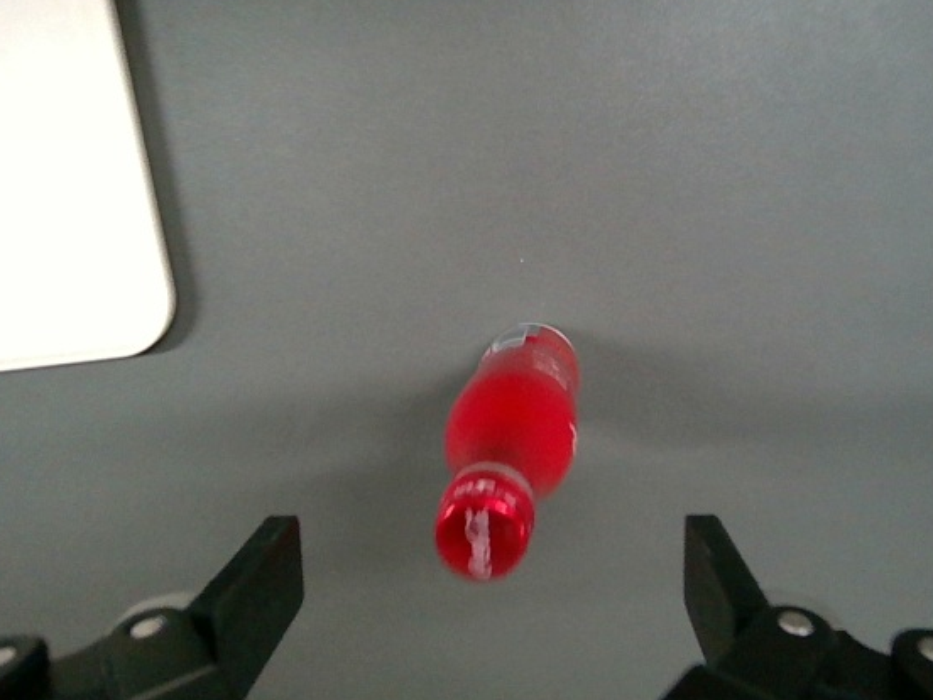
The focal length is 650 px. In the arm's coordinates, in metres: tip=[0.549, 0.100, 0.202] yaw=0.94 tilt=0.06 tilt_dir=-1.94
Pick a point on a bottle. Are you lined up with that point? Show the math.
Bottle: at (514, 433)
Going straight down, the gripper lands at: (497, 481)
Gap right in the picture ≈ 0.002 m
Gap up in the picture ≈ -0.001 m
Picture right, in the arm's axes = (cos(yaw), sin(yaw)) = (cos(0.94), sin(0.94)) = (0.590, 0.808)
Picture up, in the arm's axes = (-sin(yaw), cos(yaw)) = (-0.808, 0.590)
Move = gap right · picture right + gap up · picture up = 0.002 · (0.590, 0.808) + (-0.001) · (-0.808, 0.590) = (0.002, 0.001) m
Target = tip + move = (0.549, 0.100) + (0.002, 0.001) = (0.551, 0.101) m
Distance to move = √(0.002² + 0.001²) = 0.002 m
Lined up (within 0.02 m)? 0.002 < 0.02, so yes
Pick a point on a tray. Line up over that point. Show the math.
Tray: at (54, 151)
Going straight down, the gripper lands at: (497, 481)
Gap right in the picture ≈ -0.252 m
Gap up in the picture ≈ 0.112 m
Picture right, in the arm's axes = (cos(yaw), sin(yaw)) = (cos(0.94), sin(0.94)) = (0.590, 0.808)
Picture up, in the arm's axes = (-sin(yaw), cos(yaw)) = (-0.808, 0.590)
Move = gap right · picture right + gap up · picture up = -0.252 · (0.590, 0.808) + 0.112 · (-0.808, 0.590) = (-0.239, -0.138) m
Target = tip + move = (0.549, 0.100) + (-0.239, -0.138) = (0.310, -0.038) m
Distance to move = √((-0.239)² + (-0.138)²) = 0.276 m
Lined up before the move (within 0.02 m)? 0.276 ≥ 0.02, so no
